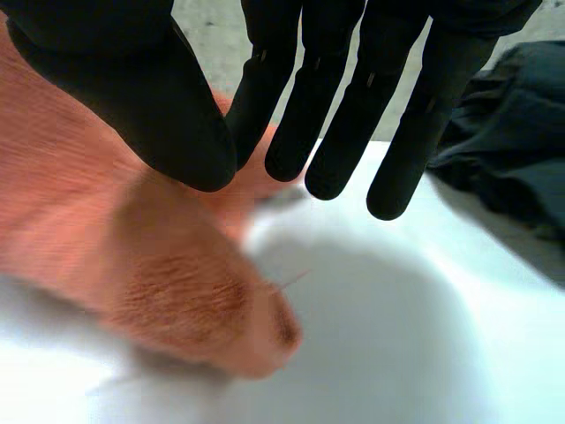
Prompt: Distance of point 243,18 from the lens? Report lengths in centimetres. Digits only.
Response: 52.4

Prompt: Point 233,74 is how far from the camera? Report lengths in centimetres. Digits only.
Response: 55.3

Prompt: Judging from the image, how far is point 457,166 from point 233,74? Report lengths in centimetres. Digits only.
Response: 39.8

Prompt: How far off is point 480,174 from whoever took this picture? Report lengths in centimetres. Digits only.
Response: 23.2

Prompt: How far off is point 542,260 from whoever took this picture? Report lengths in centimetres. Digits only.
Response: 18.4

